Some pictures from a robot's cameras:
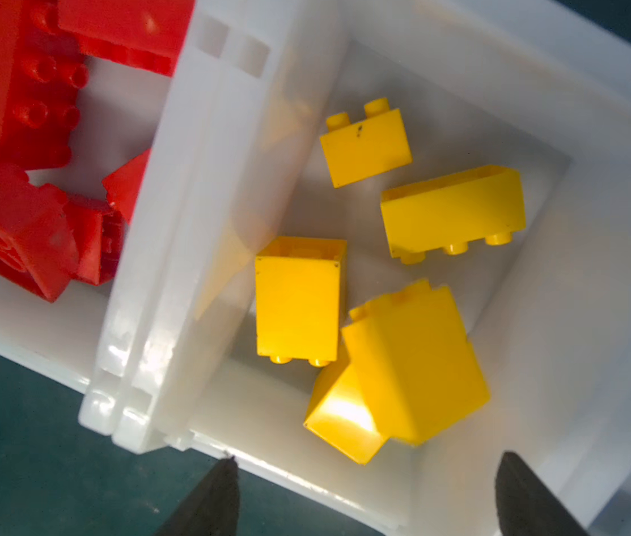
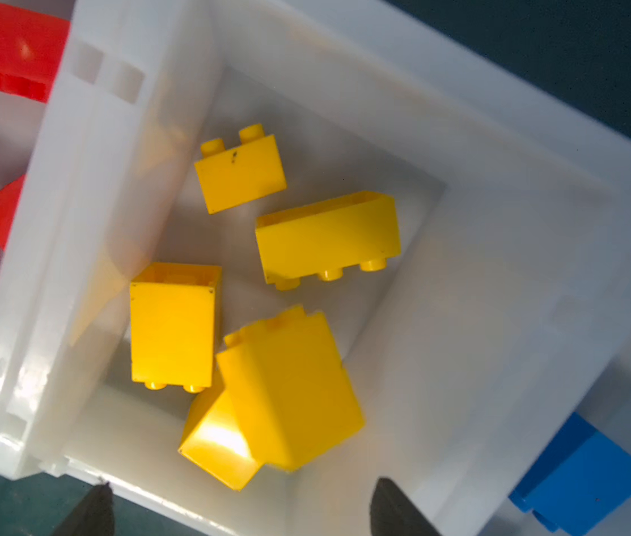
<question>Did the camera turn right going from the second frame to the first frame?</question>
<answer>No</answer>
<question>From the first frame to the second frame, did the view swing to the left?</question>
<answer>No</answer>
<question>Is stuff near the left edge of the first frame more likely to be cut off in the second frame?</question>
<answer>Yes</answer>
